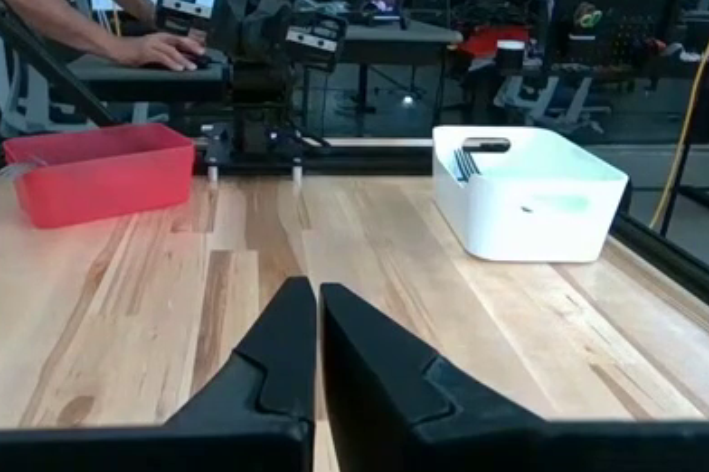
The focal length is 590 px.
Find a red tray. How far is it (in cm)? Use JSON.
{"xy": [111, 172], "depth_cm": 60.2}
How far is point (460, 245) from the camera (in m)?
0.576
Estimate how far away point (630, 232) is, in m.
0.583
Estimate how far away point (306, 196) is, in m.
0.694
